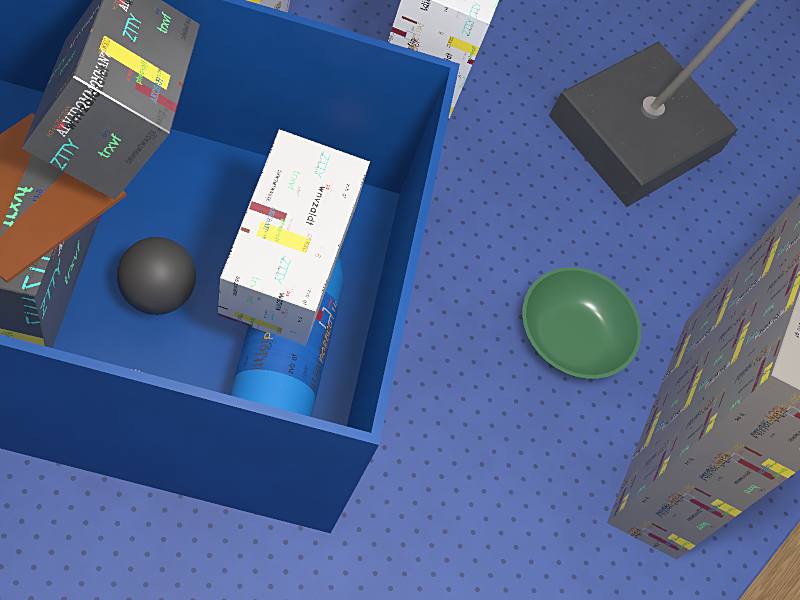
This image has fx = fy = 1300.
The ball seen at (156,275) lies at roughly 36.3 inches from the camera.
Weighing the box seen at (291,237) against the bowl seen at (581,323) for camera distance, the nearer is the box.
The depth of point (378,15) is 45.3 inches.
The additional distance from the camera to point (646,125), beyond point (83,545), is 9.1 inches.
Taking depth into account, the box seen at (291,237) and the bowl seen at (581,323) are 11.4 inches apart.
